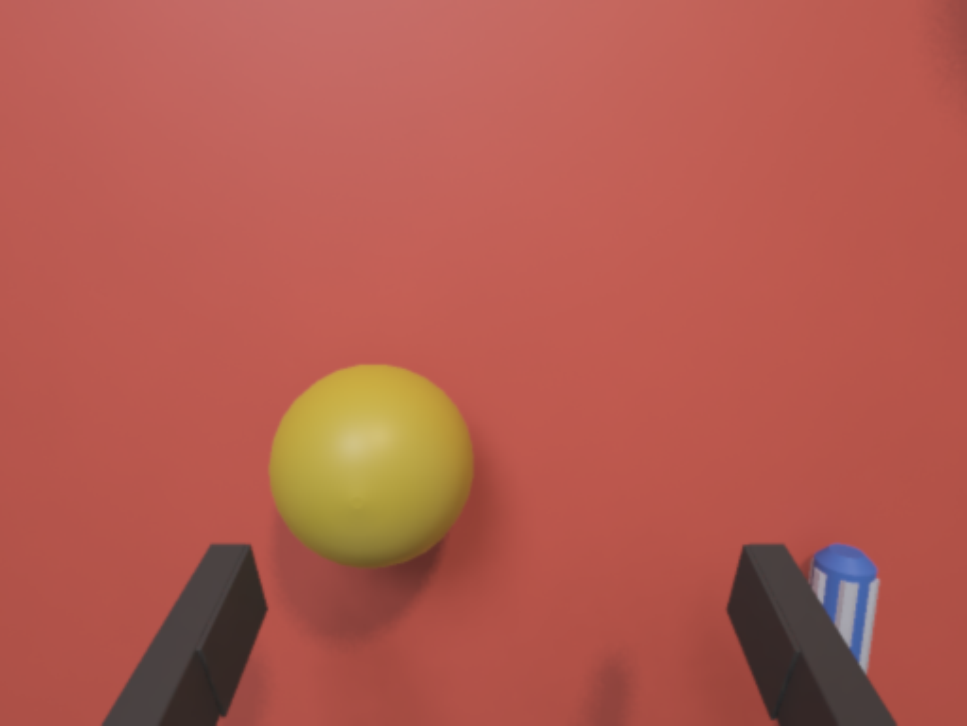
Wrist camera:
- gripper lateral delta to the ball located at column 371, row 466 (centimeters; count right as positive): -2.3
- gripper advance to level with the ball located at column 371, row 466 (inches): 0.3
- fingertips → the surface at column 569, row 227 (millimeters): 81
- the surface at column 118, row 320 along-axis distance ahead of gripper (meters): 0.052
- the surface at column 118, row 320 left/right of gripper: left
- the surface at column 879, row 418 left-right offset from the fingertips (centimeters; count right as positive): 9.9
